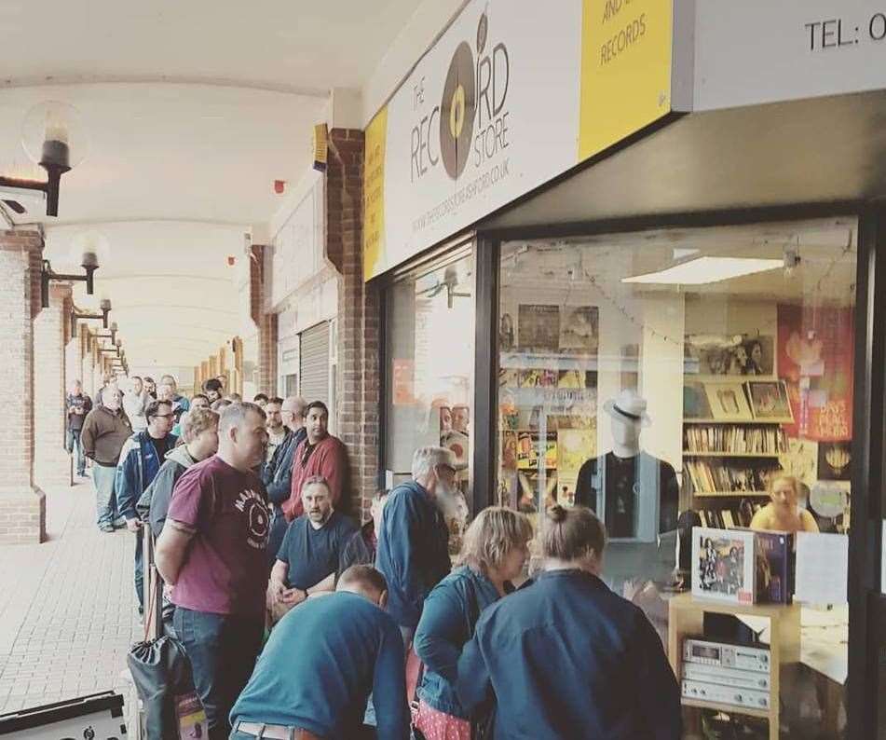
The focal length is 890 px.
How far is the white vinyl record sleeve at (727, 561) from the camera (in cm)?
399.2
